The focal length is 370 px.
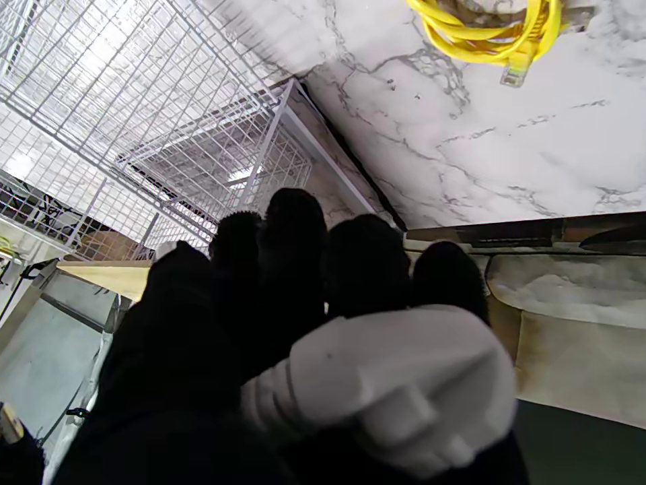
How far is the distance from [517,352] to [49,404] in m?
1.664

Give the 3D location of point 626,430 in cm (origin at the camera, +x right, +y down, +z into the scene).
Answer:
(39.0, 24.2, 49.5)

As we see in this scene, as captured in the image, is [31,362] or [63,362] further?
[31,362]

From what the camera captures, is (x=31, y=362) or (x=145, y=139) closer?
(x=145, y=139)

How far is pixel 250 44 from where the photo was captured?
0.300 m

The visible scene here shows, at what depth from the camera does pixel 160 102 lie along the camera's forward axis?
39.3 cm

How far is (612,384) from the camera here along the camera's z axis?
1.748ft

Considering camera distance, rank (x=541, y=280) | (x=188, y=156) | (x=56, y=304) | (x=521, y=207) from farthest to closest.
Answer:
(x=56, y=304) > (x=541, y=280) > (x=188, y=156) > (x=521, y=207)

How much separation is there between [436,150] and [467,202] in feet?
0.285

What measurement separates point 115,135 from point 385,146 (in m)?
0.361

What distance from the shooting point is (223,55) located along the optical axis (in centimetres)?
31.7

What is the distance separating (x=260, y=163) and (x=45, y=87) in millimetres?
336

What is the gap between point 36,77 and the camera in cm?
40.4

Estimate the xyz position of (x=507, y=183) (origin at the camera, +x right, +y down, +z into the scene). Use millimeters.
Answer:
(175, -56, 372)

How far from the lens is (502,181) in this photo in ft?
1.220

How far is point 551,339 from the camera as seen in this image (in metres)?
0.606

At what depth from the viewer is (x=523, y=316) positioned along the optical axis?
650mm
